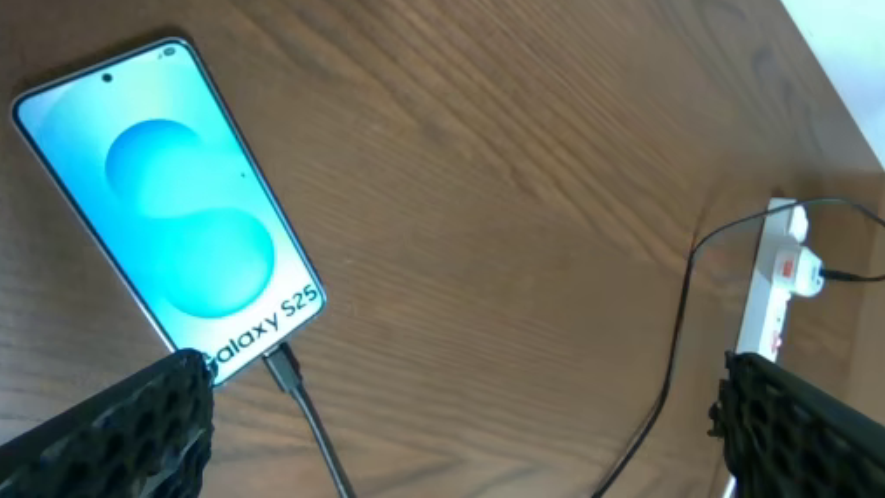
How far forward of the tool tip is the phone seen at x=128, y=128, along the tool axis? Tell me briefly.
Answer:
0.143 m along the approach axis.
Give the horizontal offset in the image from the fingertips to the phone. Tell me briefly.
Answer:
I'd say 0.135 m to the left.
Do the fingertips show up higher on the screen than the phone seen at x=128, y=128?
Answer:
No.
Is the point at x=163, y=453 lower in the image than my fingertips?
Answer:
Yes.
